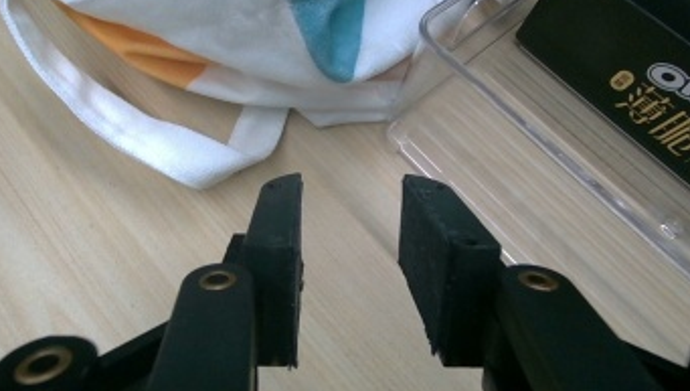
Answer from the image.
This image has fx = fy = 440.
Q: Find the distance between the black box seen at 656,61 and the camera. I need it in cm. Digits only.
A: 20.0
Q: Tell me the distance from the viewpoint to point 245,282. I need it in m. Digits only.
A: 0.069
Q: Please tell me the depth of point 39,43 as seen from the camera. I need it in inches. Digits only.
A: 6.8
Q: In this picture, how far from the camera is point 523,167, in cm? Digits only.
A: 22.5
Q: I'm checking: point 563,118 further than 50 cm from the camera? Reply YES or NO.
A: NO
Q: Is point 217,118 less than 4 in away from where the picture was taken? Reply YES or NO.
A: NO
